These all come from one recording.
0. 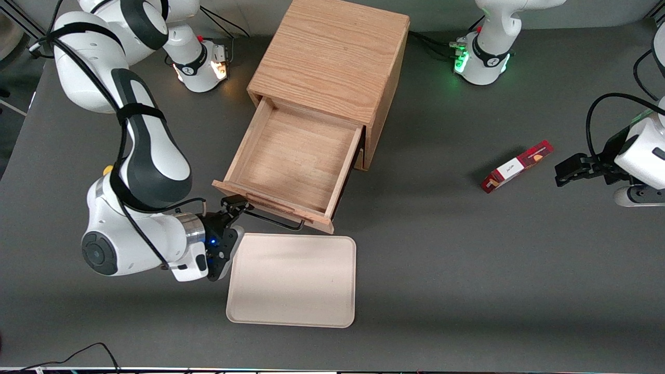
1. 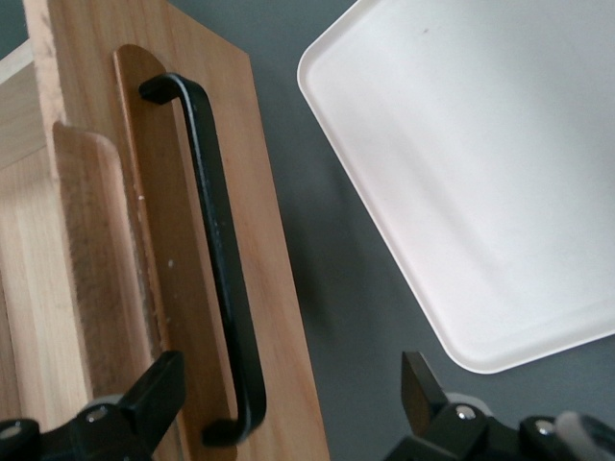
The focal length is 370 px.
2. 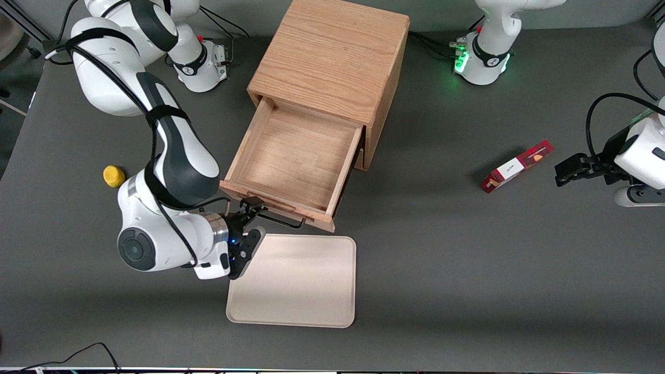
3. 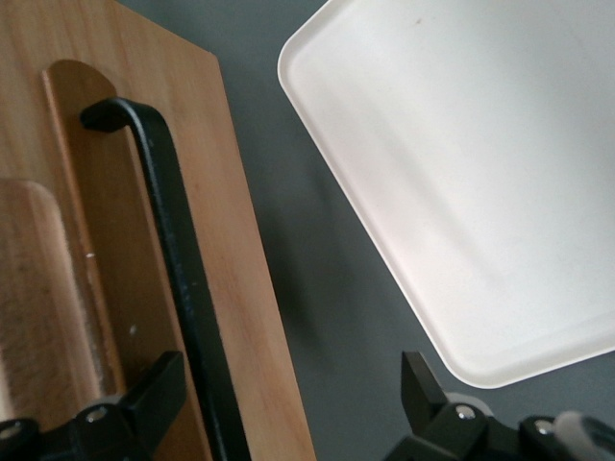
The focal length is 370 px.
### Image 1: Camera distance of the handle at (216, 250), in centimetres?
14.3 cm.

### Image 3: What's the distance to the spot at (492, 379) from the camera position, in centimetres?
33.1 cm.

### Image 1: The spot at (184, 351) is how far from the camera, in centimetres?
15.5 cm.

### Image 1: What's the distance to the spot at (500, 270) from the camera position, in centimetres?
33.9 cm.

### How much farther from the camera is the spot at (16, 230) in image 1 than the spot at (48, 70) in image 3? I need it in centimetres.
21.1 cm.

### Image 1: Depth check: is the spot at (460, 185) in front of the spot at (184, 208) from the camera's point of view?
No.

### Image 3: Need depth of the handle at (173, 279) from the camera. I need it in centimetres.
11.6 cm.

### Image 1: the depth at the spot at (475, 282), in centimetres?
35.0 cm.

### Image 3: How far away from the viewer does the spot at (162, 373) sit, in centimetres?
12.2 cm.

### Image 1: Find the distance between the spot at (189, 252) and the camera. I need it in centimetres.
16.7 cm.

